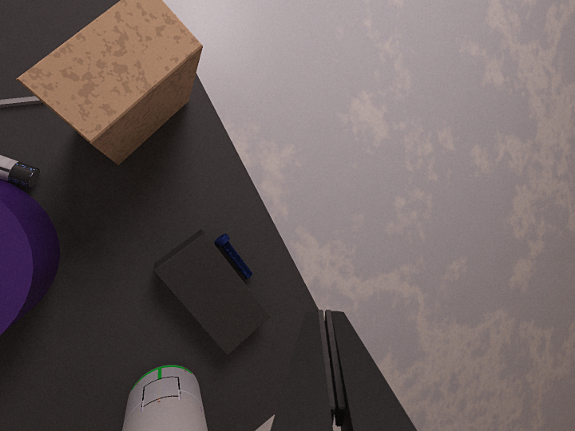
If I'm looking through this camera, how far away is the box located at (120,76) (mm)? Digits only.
140
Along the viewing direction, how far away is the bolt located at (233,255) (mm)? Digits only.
252
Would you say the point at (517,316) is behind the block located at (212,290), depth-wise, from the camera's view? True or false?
True.
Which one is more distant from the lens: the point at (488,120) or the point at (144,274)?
point at (488,120)
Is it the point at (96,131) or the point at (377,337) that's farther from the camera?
point at (377,337)
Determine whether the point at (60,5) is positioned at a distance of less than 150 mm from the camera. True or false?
False.
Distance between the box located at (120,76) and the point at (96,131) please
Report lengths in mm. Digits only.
28
